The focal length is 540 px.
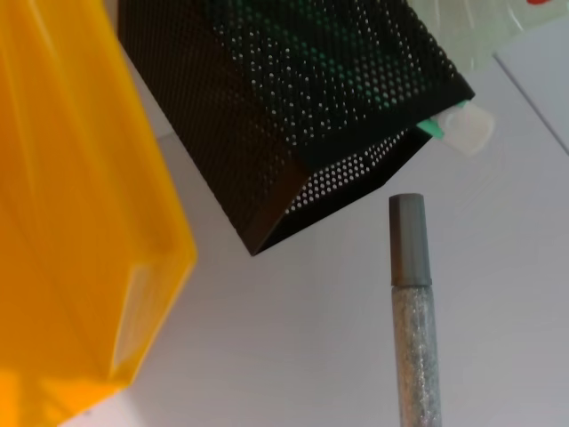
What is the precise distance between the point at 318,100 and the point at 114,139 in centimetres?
7.7

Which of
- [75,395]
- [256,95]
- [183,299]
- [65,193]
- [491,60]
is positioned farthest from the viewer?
[491,60]

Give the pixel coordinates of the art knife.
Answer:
[412,294]

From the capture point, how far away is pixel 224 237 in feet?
1.034

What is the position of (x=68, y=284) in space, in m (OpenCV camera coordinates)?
(-0.085, 0.027, 0.208)

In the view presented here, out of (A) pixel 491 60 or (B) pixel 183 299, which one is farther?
(A) pixel 491 60

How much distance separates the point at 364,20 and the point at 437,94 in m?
0.034

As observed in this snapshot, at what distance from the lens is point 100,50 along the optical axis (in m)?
0.090

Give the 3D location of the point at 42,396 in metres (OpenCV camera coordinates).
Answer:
(-0.108, 0.079, 0.236)

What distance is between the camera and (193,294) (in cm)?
29.7

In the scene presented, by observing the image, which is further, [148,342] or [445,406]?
[445,406]

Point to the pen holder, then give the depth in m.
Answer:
(284, 108), 0.154 m

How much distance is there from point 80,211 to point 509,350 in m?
0.293

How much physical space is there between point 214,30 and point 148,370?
7.28 inches

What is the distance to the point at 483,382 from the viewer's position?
1.058 ft

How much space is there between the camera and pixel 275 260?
318 mm

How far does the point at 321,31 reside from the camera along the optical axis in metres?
0.168

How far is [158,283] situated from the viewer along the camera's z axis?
4.49 inches

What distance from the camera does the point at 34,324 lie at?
9.65 inches
